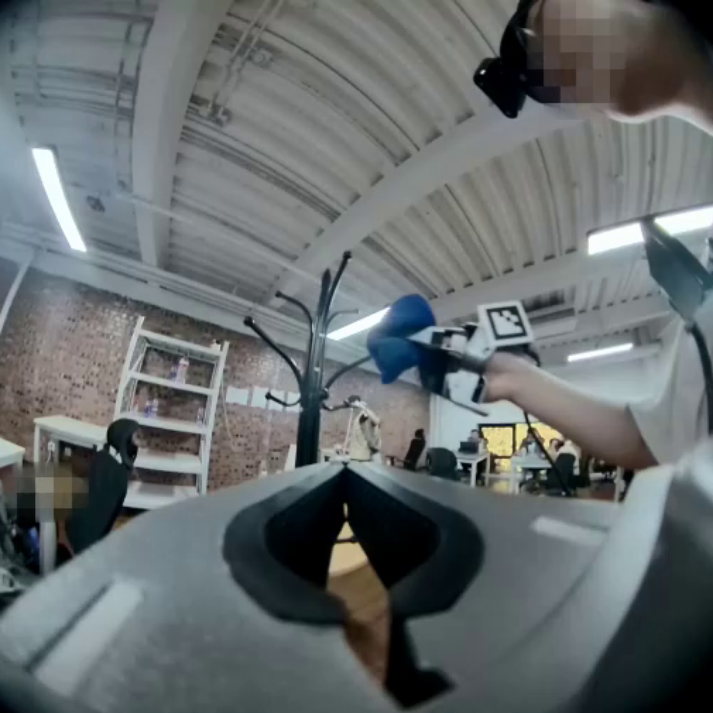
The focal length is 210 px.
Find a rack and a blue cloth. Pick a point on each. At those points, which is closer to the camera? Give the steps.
Rack: pixel (178, 463), depth: about 169.6 cm
Blue cloth: pixel (391, 350), depth: about 29.6 cm
Comparison: 29.6 < 169.6
Closer: blue cloth
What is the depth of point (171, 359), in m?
2.19
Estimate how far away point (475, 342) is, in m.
0.24
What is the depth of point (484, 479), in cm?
310.7
